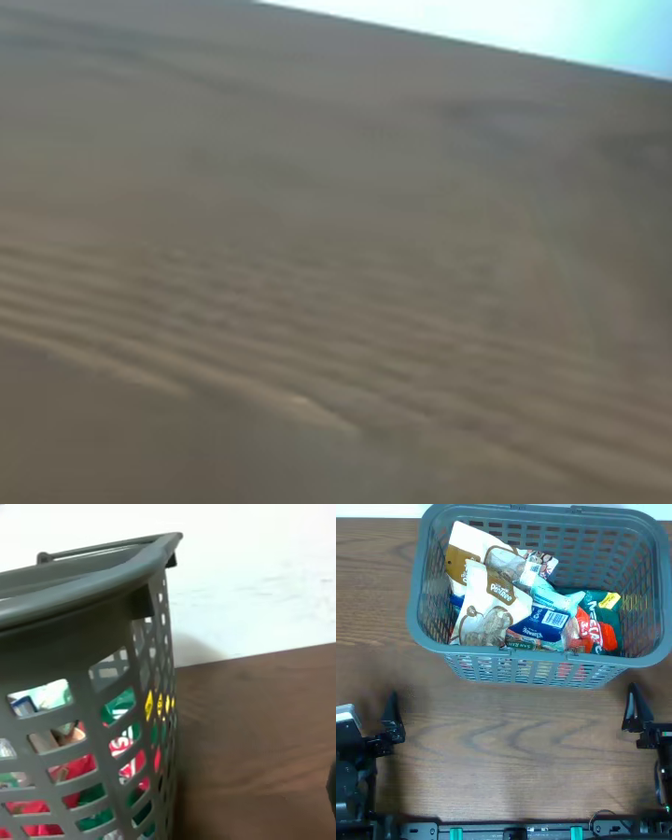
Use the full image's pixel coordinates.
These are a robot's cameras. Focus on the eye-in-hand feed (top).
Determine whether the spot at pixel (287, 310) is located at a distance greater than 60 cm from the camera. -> No
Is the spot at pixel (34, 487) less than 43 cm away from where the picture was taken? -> Yes
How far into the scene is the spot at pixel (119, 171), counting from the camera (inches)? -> ~17.6 in
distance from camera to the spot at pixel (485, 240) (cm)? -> ~43.5 cm
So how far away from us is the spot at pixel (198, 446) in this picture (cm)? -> ~31.5 cm
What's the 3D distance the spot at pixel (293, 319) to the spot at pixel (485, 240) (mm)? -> ~109 mm
